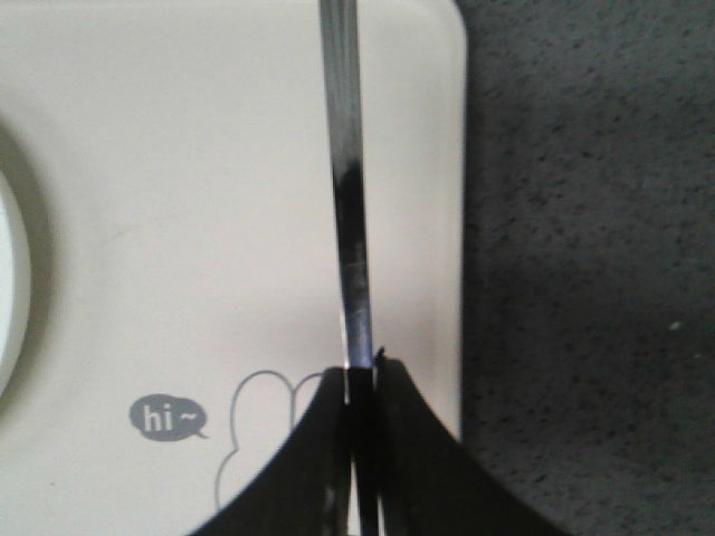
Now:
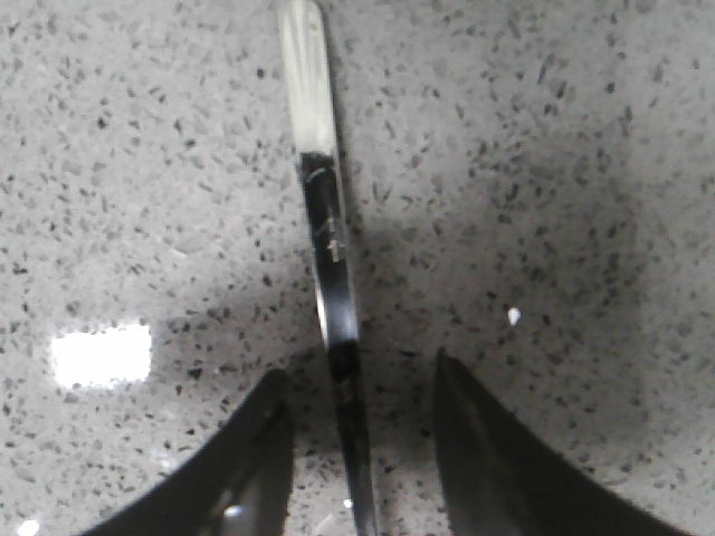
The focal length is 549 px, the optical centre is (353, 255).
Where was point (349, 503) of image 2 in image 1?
out of view
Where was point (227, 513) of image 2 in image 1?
on the gripper
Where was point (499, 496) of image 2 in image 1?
on the gripper
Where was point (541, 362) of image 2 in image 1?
out of view
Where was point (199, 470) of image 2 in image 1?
on the gripper
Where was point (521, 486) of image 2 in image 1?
on the gripper
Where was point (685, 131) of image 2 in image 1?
out of view
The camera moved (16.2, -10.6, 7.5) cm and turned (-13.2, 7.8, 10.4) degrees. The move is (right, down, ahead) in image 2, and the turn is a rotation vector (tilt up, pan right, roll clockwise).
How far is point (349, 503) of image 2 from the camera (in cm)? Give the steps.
Match in image 1: out of view, so can't triangulate
Estimated depth ≈ 13.0 cm
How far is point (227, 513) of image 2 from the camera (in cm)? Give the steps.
Match in image 1: it moves with the camera, so can't triangulate
Estimated depth ≈ 6.7 cm
